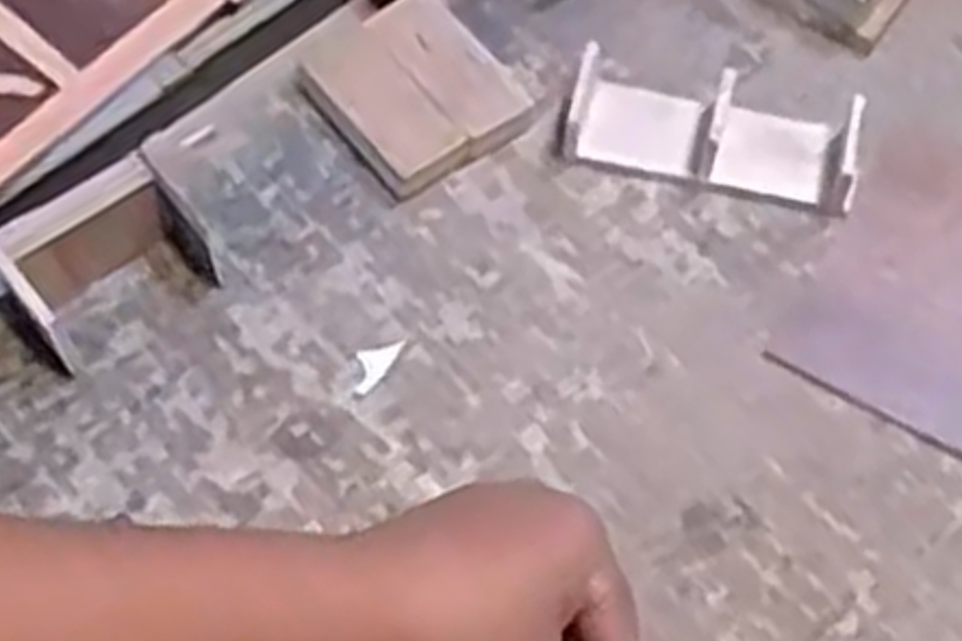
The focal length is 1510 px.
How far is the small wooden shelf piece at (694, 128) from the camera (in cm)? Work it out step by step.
Opposite edges: (569, 99), (858, 158)
Physical span ~ 12.3 cm
Span in pixels = sqrt((858 - 569)**2 + (158 - 99)**2) = 295 px
Depth = focal length * physical span / span in pixels = 1510 * 12.3 / 295 = 63.0 cm
